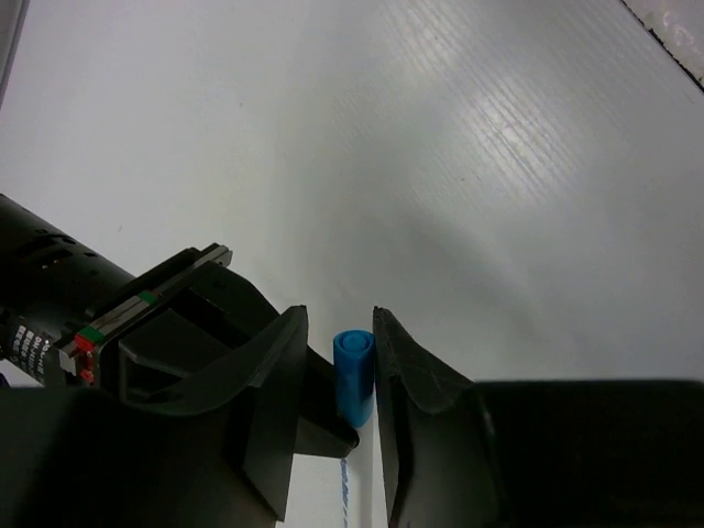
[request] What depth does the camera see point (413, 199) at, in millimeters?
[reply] 317 mm
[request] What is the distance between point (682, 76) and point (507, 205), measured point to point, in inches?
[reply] 4.4 in
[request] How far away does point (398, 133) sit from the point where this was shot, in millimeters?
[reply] 311 mm
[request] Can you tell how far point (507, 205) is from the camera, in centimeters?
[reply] 28.4 cm
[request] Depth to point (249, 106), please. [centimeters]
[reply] 37.2 cm
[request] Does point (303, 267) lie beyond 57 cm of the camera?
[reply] no
